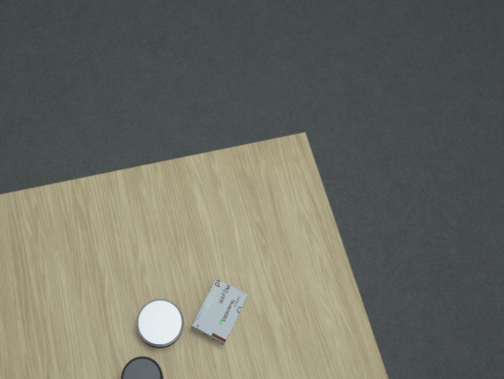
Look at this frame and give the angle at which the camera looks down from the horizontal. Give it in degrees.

67

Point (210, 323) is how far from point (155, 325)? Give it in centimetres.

9.9

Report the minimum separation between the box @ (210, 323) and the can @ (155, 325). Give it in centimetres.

1.5

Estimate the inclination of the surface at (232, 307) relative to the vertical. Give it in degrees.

90

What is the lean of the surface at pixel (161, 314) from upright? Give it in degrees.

90

